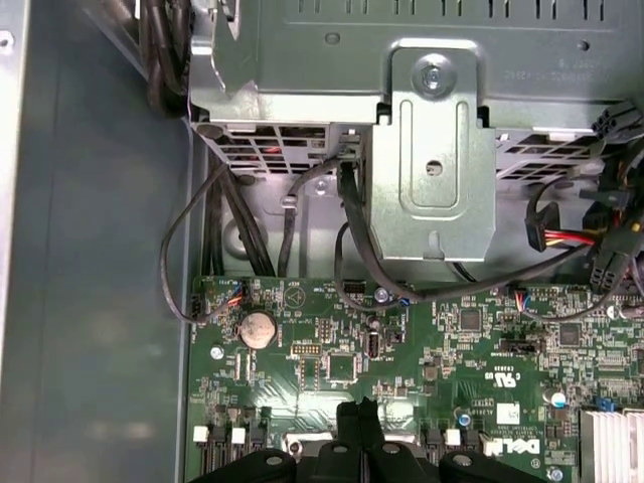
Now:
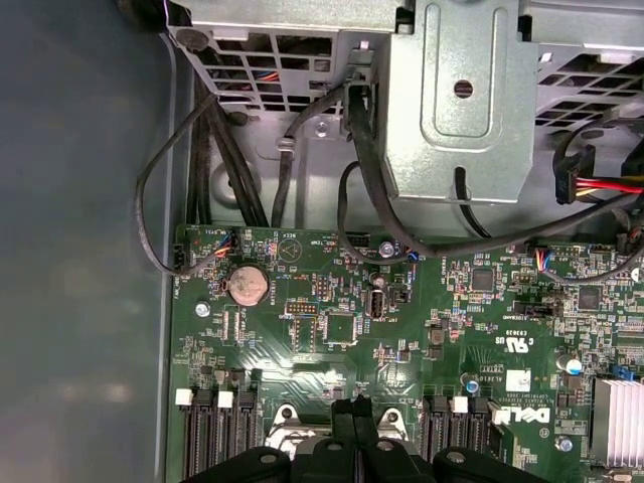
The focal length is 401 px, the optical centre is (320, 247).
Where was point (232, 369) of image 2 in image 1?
[244, 407]
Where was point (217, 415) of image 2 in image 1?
[231, 450]
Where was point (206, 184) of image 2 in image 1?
[219, 238]
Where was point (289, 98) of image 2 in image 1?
[291, 164]
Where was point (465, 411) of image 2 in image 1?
[458, 443]
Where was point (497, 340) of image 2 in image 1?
[486, 376]
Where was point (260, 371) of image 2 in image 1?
[269, 409]
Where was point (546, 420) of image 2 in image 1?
[537, 451]
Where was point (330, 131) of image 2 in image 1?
[328, 189]
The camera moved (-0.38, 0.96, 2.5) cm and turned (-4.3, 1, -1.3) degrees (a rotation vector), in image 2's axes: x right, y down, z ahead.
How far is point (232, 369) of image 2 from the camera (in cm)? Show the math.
Match in image 1: (244, 407)
Lens distortion: small
With the camera's turn undone = (244, 407) rotated by (4.3, -1, 1.3) degrees = (236, 372)
Shift in x = 236 - 232 = 4 px, too small to triangulate
Depth by eye ≈ 20.7 cm
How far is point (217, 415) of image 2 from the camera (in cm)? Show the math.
Match in image 1: (231, 450)
Lens distortion: small
With the camera's turn undone = (231, 450) rotated by (4.3, -1, 1.3) degrees = (223, 412)
Shift in x = 223 - 217 = 6 px, too small to triangulate
Depth by eye ≈ 20.4 cm
